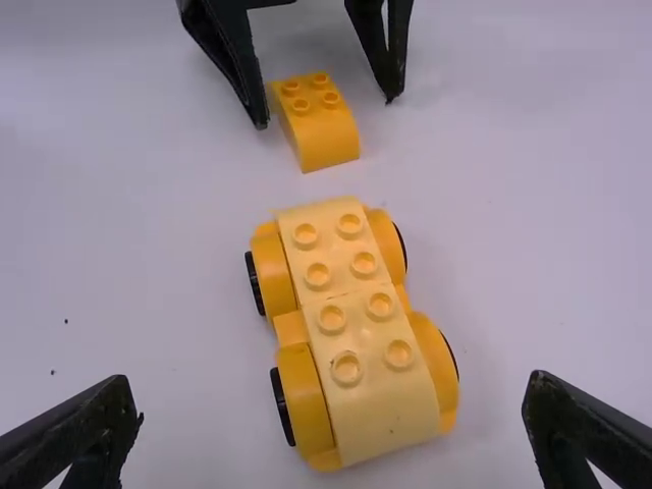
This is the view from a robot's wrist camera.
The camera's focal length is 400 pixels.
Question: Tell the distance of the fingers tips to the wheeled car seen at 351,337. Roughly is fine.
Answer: The gap is 3 centimetres.

